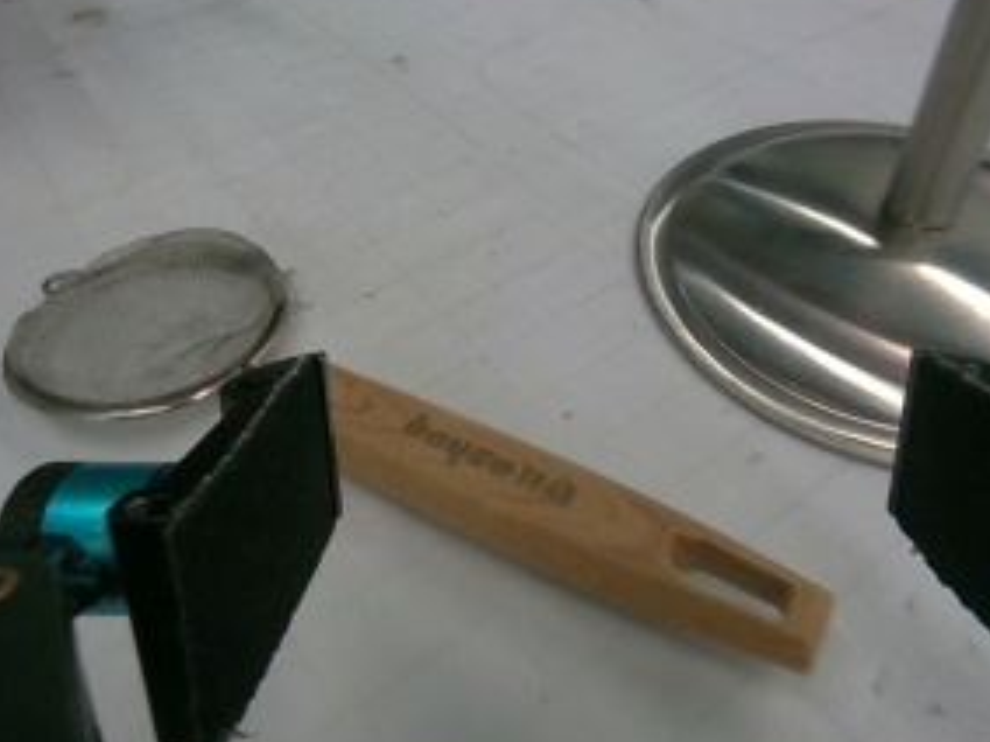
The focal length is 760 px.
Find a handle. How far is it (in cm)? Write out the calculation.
Pixel: (564, 509)
Endpoints: (546, 572), (593, 474)
Span in pixels = sqrt((593 - 546)**2 + (572 - 474)**2) = 109 px
Actual span ~ 2.0 cm
Distance from the camera = focal length * actual span / span in pixels = 760 * 2.0 / 109 = 13.9 cm
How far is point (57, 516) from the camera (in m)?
0.07
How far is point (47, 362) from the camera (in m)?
0.20
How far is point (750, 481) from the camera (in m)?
0.17
